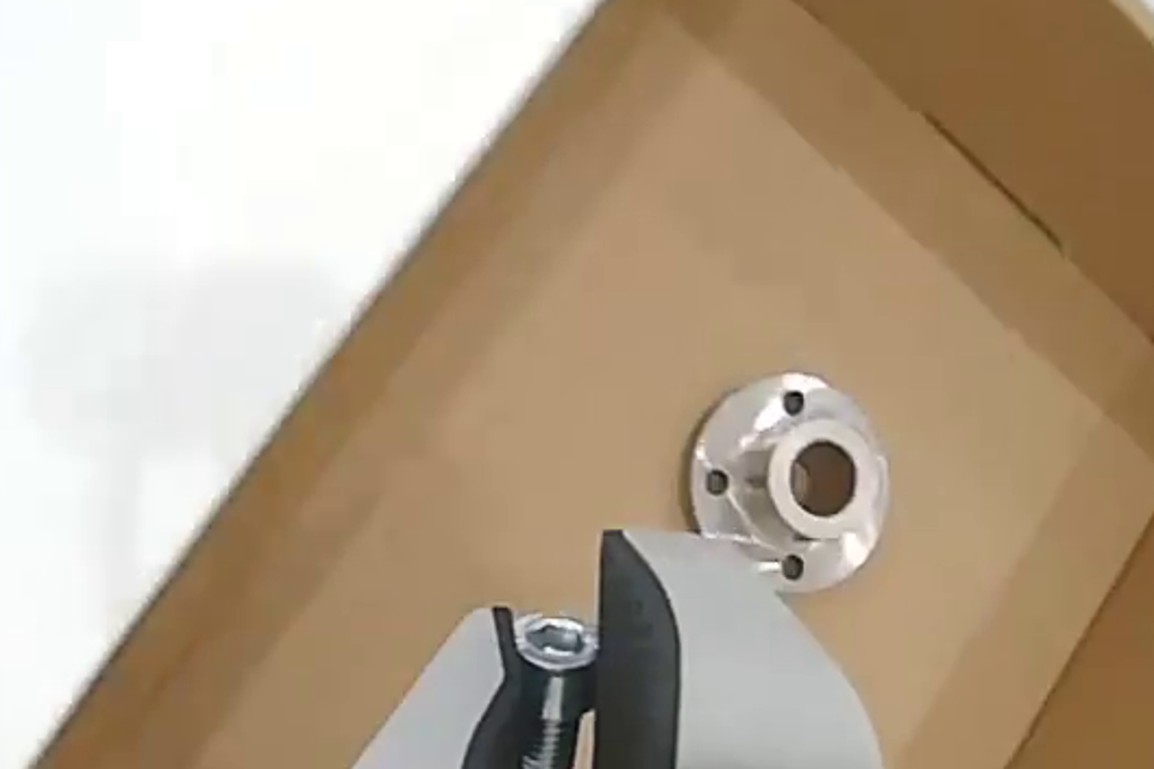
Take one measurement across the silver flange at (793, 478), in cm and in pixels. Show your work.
True span ≈ 5.0 cm
Opposite edges: (706, 418), (878, 537)
Span in pixels = √((878 - 706)² + (537 - 418)²) = 209 px
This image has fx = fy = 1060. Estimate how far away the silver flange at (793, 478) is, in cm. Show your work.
Distance from the camera = focal length · true span / span in pixels = 1060 · 5.0 / 209 = 25.4 cm
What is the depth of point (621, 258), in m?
0.26
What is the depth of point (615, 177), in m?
0.26
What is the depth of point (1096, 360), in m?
0.29
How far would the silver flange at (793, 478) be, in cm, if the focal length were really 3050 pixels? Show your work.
Distance from the camera = focal length · true span / span in pixels = 3050 · 5.0 / 209 = 73.0 cm
